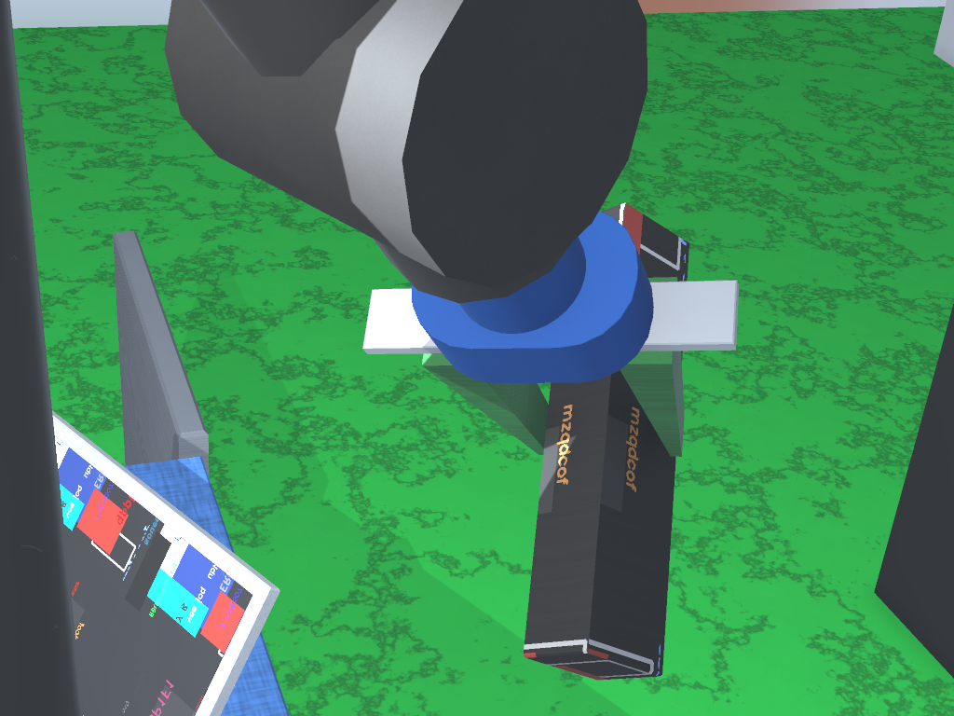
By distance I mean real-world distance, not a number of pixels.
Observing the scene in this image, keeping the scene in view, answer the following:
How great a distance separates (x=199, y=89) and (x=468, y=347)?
0.445 ft

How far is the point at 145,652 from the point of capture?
0.771 metres

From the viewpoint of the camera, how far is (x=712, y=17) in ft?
16.771

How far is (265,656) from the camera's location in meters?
0.936

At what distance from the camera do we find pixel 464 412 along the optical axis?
2563 mm

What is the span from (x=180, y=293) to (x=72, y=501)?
2100 mm

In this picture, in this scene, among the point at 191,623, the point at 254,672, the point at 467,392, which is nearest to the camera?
the point at 467,392

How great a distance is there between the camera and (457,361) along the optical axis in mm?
466

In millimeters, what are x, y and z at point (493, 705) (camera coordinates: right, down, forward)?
(22, 474, 1903)

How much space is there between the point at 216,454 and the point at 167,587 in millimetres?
1632

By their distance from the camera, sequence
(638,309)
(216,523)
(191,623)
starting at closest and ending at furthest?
(638,309)
(191,623)
(216,523)

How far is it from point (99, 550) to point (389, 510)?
1478 millimetres

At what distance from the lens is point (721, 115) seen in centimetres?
415.2

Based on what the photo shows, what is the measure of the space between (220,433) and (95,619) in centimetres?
165.4

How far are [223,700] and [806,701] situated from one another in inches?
54.77

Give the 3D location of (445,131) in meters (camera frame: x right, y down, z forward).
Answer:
(-0.007, -0.050, 0.307)

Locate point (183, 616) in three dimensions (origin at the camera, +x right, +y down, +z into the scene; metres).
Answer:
(-0.160, 0.141, 0.760)

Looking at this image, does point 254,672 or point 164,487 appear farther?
point 164,487

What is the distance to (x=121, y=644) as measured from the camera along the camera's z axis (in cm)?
78.2

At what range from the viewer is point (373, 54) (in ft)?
0.995

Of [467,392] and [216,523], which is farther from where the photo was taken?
[216,523]

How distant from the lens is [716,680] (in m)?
1.983
